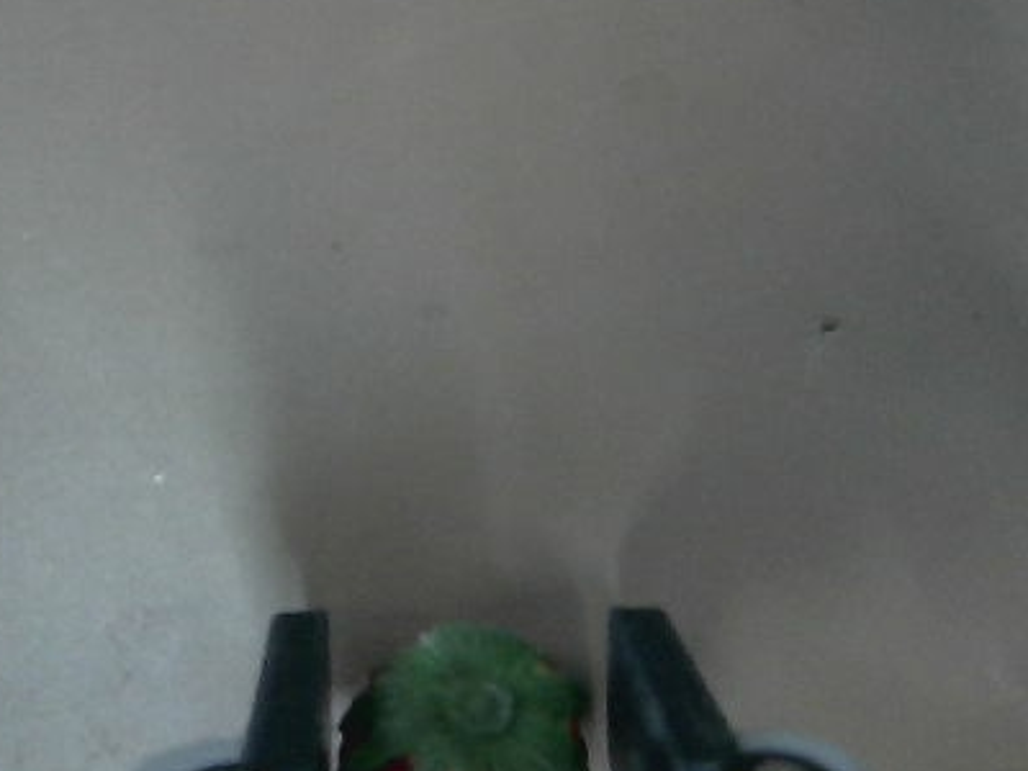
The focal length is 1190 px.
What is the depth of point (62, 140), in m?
0.159
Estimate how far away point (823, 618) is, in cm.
15.9
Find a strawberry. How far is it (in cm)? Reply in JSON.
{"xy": [461, 744], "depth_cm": 13.9}
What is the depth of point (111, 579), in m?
0.163
